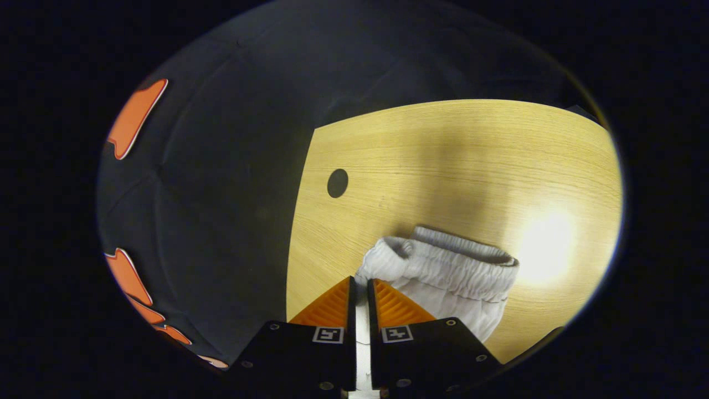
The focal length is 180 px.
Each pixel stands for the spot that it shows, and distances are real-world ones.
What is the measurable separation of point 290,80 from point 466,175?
44.7cm

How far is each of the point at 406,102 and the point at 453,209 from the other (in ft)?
1.390

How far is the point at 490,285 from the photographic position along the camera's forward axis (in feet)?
0.379

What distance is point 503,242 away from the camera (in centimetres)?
12.6

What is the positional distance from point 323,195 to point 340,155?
0.304 feet

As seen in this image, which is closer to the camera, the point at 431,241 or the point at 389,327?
the point at 389,327

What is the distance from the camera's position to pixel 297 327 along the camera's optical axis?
0.210 ft

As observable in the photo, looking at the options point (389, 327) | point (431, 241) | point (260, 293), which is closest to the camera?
point (389, 327)

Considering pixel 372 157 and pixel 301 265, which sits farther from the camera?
pixel 301 265

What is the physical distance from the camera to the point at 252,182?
328 mm

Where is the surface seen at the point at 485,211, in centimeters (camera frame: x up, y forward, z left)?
(-0.9, 14.6, -13.2)

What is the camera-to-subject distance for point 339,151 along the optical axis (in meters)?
0.327

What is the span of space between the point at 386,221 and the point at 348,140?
191mm

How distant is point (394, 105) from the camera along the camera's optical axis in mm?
424

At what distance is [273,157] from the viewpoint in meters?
0.357

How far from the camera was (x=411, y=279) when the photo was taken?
167 millimetres

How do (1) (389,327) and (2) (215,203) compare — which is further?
(2) (215,203)

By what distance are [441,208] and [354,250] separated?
0.477 feet

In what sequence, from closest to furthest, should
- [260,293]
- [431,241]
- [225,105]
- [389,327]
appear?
[389,327]
[431,241]
[225,105]
[260,293]

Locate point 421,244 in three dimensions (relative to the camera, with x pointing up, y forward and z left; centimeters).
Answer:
(-4.7, 17.1, -6.8)

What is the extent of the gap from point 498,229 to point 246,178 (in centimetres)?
42.2

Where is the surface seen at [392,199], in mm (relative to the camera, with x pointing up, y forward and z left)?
(6, 229, -49)

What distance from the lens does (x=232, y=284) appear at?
0.286 metres
